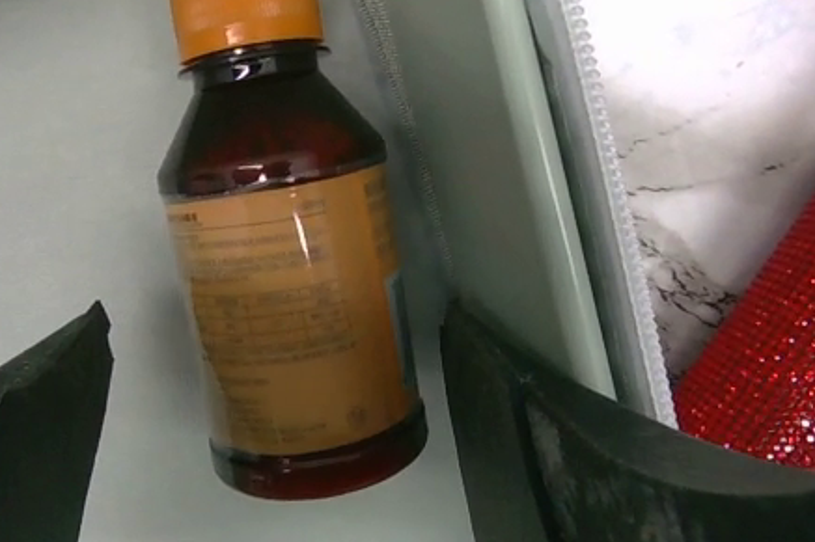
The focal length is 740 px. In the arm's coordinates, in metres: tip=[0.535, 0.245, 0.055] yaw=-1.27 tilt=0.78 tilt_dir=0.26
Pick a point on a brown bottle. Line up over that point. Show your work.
Brown bottle: at (286, 285)
Where the gripper would land: (275, 329)
Offset right in the picture ~ 0.003 m
Offset up in the picture ~ 0.013 m
Picture right, in the arm's axes = (cos(yaw), sin(yaw)) = (cos(-1.27), sin(-1.27)) = (0.296, -0.955)
Picture up, in the arm's axes = (-sin(yaw), cos(yaw)) = (0.955, 0.296)
Move = offset right * picture right + offset up * picture up = 0.003 * (0.296, -0.955) + 0.013 * (0.955, 0.296) = (0.013, 0.001) m
Target = tip + move = (0.535, 0.245) + (0.013, 0.001) = (0.548, 0.246) m
Distance to move = sqrt(0.013**2 + 0.001**2) = 0.013 m
Already lined up (within 0.02 m)? 0.013 < 0.02, so yes
